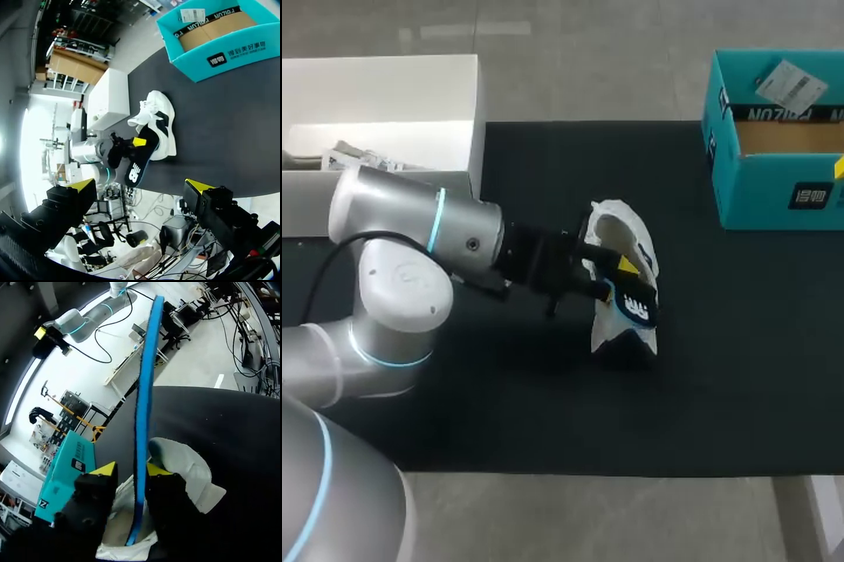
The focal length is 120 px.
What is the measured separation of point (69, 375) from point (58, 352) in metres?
0.732

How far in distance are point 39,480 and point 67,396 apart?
102.57 inches

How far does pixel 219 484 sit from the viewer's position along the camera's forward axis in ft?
0.420

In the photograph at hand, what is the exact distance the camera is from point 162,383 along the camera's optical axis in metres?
2.263

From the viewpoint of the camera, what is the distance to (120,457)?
0.360 metres

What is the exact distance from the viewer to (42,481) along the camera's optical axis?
2411mm

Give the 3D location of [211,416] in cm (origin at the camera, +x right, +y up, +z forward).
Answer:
(13.6, 1.0, 20.5)

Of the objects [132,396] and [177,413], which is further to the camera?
[132,396]

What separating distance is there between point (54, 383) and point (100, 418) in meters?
1.519

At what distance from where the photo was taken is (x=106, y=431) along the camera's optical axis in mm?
604

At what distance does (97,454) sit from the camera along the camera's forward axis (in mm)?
520

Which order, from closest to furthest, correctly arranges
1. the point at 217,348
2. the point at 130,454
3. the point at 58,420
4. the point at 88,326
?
the point at 130,454
the point at 88,326
the point at 217,348
the point at 58,420

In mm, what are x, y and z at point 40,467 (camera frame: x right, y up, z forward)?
(-2912, -1415, 2600)

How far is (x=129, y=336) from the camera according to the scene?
272.5cm

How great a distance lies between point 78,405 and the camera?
2420mm

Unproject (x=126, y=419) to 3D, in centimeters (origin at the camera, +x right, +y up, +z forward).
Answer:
(-5.3, 0.8, 49.5)

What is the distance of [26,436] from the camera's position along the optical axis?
2398mm

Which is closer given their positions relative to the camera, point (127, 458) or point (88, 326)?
point (127, 458)

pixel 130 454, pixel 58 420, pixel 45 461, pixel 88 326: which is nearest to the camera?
pixel 130 454

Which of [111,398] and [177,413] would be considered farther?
[111,398]

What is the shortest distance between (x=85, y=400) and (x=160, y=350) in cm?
252.7

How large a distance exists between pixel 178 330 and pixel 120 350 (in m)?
1.680

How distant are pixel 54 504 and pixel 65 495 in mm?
74
